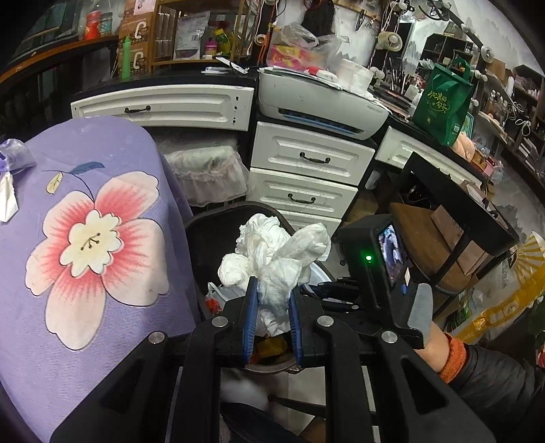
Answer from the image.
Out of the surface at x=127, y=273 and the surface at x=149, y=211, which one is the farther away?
the surface at x=149, y=211
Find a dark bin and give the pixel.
x=204, y=235
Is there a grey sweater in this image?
no
